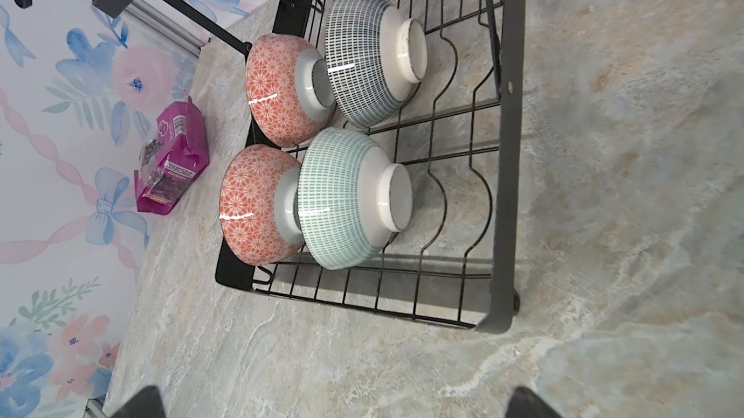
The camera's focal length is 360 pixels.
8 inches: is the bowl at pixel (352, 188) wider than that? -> Nope
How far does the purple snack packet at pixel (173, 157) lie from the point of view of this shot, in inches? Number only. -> 23.6
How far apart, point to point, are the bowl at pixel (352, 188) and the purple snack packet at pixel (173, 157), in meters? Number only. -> 0.442
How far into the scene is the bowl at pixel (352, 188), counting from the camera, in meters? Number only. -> 0.266
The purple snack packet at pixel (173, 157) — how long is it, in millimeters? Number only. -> 196
